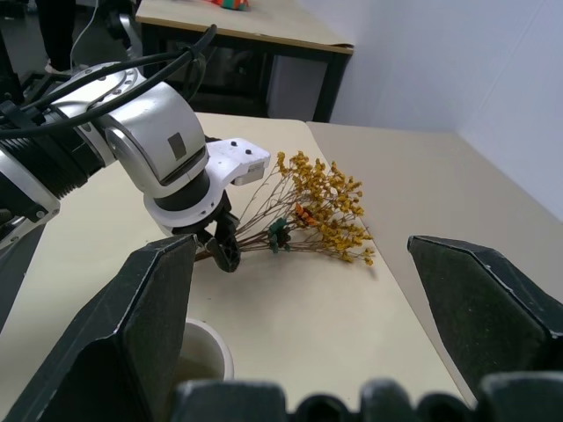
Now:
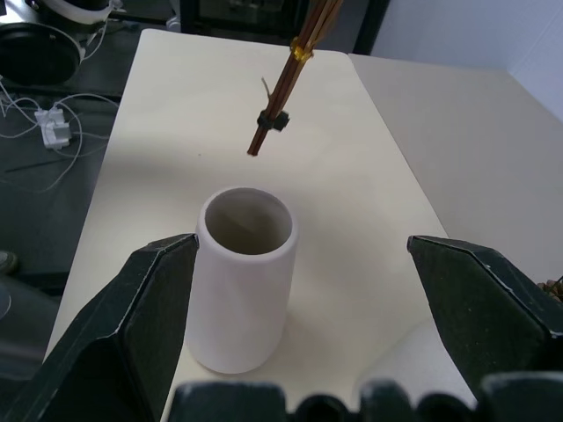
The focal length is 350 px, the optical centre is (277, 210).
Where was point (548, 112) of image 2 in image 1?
[496, 170]
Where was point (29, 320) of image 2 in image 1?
out of view
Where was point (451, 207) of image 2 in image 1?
[415, 278]
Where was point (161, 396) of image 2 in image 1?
on the gripper
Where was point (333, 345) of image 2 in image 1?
out of view
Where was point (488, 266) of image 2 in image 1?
on the gripper
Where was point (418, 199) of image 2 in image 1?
[381, 272]
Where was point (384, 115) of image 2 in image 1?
hidden
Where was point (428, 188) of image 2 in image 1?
[391, 259]
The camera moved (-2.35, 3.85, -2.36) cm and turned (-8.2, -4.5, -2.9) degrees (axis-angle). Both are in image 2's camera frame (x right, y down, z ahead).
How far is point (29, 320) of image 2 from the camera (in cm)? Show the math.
Same point in image 1: out of view, so can't triangulate
Estimated depth ≈ 40.4 cm
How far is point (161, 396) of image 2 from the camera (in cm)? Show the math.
Same point in image 1: it moves with the camera, so can't triangulate
Estimated depth ≈ 7.1 cm
